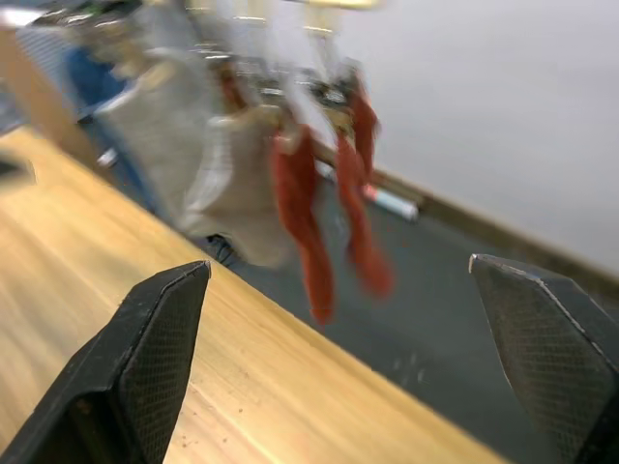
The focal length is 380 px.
Q: distance between point x=110, y=330 and point x=164, y=283 in m?
Answer: 0.016 m.
Estimate depth: point x=110, y=330.
(a) 0.116 m (b) 0.069 m
Answer: b
Along the optical axis, what's the offset from point x=585, y=311 to point x=81, y=264?
(a) 0.210 m (b) 0.315 m (c) 0.708 m (d) 0.473 m
Answer: b
Point x=91, y=316: more than 0.2 m from the lens or not?
(a) Yes (b) No
Answer: a
I'd like the distance from the camera to point x=164, y=283.
(a) 0.038 m (b) 0.082 m
Answer: b
Depth of point x=183, y=272 from the viewer?
(a) 0.041 m (b) 0.061 m (c) 0.091 m
Answer: c
